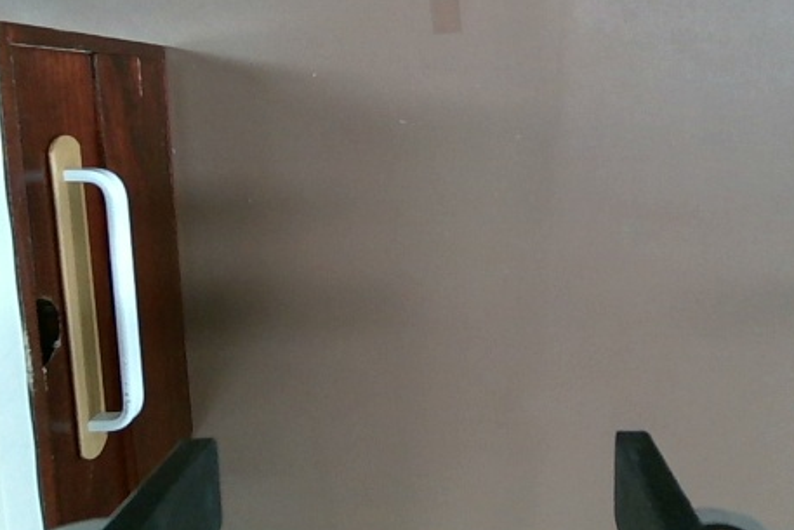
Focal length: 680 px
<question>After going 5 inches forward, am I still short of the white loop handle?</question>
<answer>Yes</answer>
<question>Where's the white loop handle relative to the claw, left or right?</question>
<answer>Left</answer>
